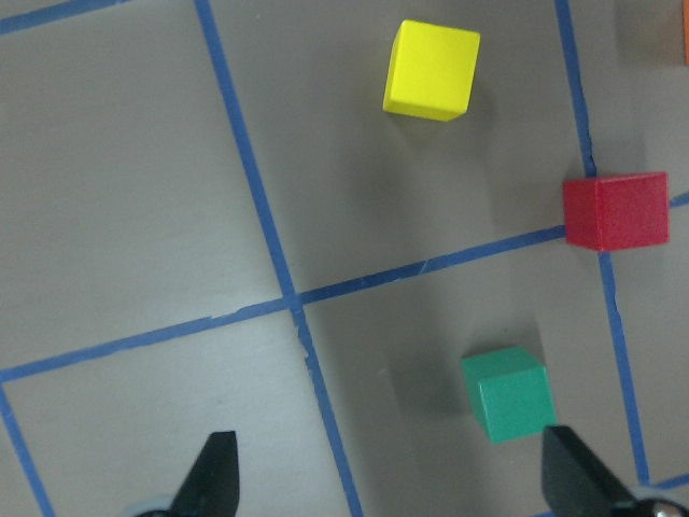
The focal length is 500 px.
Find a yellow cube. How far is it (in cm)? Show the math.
Pixel: (434, 58)
Opposite edges: (389, 64), (473, 79)
Apparent span = √((473 − 389)² + (79 − 64)²) = 85 px
Actual span ≈ 5.4 cm
Distance = focal length × actual span ÷ apparent span = 500 × 5.4 ÷ 85 = 31.8 cm
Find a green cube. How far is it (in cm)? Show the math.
Pixel: (508, 387)
Opposite edges: (499, 351), (520, 436)
Apparent span = √((520 − 499)² + (436 − 351)²) = 88 px
Actual span ≈ 6.3 cm
Distance = focal length × actual span ÷ apparent span = 500 × 6.3 ÷ 88 = 35.8 cm
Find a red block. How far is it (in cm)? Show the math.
Pixel: (614, 212)
Opposite edges: (614, 175), (620, 248)
Apparent span = √((620 − 614)² + (248 − 175)²) = 73 px
Actual span ≈ 4.9 cm
Distance = focal length × actual span ÷ apparent span = 500 × 4.9 ÷ 73 = 33.6 cm
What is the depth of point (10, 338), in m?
0.378
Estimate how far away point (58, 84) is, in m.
0.350
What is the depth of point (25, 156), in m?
0.358
